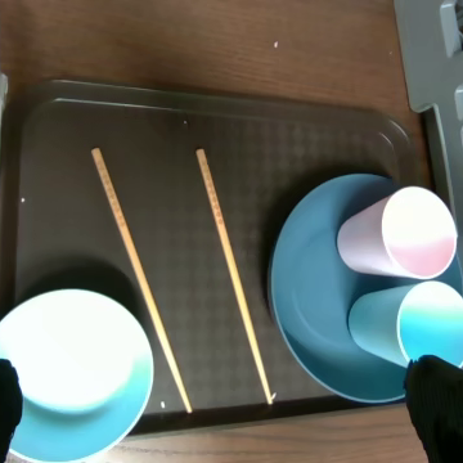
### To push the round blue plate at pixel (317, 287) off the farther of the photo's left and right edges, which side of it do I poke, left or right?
right

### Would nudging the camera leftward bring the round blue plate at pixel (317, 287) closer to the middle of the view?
no

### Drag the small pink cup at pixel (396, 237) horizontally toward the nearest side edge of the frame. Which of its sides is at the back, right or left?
left

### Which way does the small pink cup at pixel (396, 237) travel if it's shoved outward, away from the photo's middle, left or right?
right

